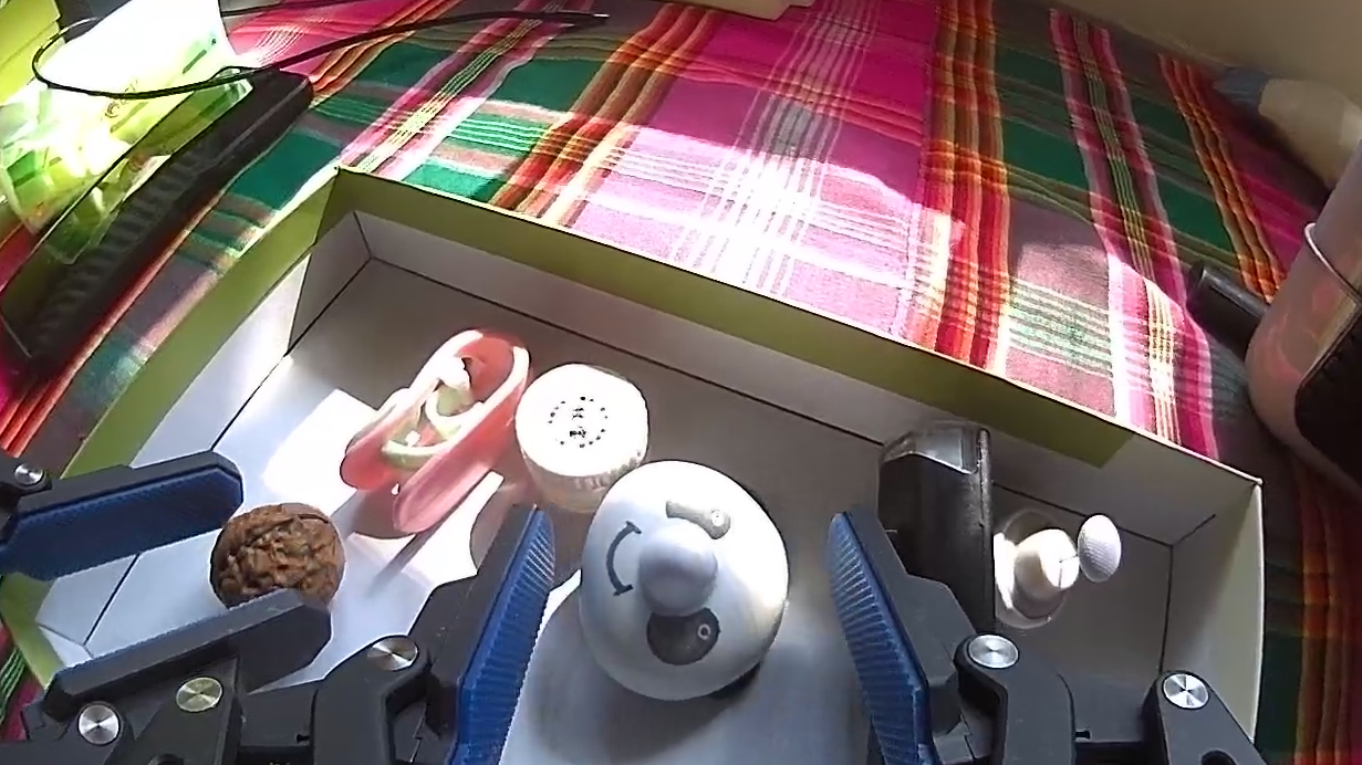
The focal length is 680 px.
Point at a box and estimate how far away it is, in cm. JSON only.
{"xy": [686, 304], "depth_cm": 14.6}
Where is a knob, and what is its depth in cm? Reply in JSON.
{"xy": [685, 594], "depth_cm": 11.1}
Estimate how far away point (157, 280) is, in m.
0.188
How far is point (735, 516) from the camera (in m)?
0.124
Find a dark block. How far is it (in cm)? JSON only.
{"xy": [939, 489], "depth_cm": 11.7}
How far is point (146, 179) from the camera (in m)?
0.227
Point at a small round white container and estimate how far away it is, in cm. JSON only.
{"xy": [580, 433], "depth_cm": 13.4}
